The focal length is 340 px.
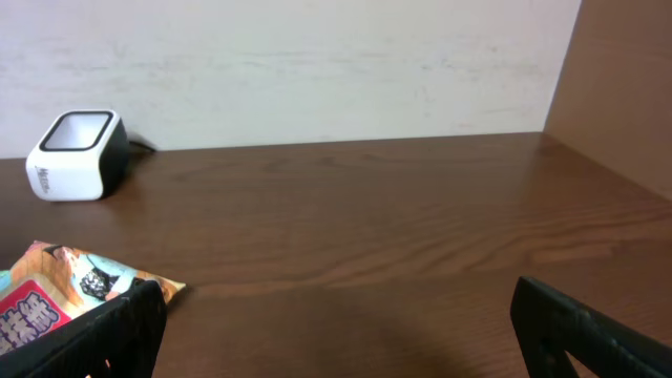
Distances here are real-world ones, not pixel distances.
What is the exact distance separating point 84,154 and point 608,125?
2.427 ft

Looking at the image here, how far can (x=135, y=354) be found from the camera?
0.08 metres

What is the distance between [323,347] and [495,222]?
257 mm

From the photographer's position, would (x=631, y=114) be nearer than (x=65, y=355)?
No

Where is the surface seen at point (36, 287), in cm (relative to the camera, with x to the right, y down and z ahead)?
(-21.8, 7.3, 24.8)

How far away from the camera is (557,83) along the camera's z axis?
0.61 metres

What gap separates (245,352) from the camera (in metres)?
0.26

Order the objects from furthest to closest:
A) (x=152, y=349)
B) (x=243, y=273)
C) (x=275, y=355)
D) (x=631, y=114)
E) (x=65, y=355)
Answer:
(x=631, y=114), (x=243, y=273), (x=275, y=355), (x=152, y=349), (x=65, y=355)

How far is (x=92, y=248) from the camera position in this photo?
14.04 inches

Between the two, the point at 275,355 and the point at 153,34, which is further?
the point at 153,34

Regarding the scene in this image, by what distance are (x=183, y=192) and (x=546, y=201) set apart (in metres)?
0.48

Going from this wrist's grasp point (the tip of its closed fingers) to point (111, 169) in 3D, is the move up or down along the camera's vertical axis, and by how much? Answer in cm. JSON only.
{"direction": "up", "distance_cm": 5.9}

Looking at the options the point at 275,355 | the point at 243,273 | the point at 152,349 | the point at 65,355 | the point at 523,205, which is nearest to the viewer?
the point at 65,355

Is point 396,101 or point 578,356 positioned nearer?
point 578,356

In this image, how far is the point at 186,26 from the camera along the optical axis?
1.577 ft

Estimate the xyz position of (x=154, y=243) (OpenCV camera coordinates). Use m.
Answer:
(-0.192, 0.060, 0.366)

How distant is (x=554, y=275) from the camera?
0.33 m

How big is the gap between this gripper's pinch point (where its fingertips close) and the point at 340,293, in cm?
22.2

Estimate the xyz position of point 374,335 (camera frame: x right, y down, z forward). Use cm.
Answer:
(3.3, 11.8, 27.1)

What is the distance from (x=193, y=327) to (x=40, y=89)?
0.46 meters

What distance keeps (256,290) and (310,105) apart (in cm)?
34.3

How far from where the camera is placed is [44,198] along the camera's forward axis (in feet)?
1.40

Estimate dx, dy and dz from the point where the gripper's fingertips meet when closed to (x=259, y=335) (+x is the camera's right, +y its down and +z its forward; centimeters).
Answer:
(-5.8, 8.3, 17.5)

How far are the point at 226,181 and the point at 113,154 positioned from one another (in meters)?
0.15

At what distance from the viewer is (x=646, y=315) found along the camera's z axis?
288mm

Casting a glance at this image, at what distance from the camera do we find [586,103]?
0.55 meters

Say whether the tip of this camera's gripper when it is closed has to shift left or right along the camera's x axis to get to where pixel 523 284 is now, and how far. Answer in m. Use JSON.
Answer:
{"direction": "right", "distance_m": 0.051}
